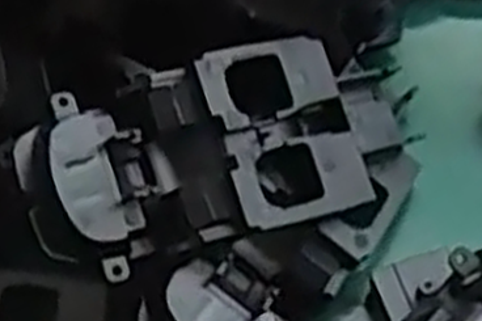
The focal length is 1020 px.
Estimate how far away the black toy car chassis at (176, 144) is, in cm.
23.9
